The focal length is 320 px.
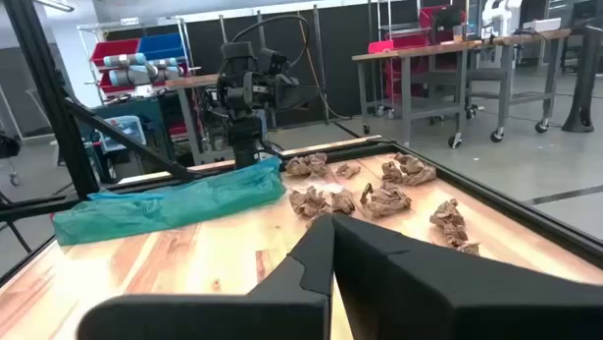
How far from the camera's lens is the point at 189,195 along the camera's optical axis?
0.590m

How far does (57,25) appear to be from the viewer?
14.501ft

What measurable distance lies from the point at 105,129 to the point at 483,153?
3085mm

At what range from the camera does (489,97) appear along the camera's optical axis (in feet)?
10.687

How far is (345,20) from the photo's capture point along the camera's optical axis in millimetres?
4691

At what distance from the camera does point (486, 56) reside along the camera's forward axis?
130.33 inches

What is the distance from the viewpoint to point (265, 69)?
0.621 m

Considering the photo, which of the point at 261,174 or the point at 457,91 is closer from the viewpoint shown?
the point at 261,174

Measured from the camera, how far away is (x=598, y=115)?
3518mm

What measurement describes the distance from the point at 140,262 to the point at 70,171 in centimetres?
37.2

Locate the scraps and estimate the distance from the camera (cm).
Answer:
(324, 200), 51.7 cm

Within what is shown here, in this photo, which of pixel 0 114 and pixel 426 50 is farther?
pixel 0 114

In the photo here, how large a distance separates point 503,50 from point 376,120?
6.072ft

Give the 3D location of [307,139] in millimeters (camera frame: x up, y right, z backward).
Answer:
(399, 75, -4125)

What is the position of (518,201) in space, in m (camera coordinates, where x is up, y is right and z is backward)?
(-0.047, 0.318, -0.462)

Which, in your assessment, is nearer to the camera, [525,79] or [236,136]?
[236,136]

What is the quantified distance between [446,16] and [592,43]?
1452 millimetres

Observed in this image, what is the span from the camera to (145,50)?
154.42 inches
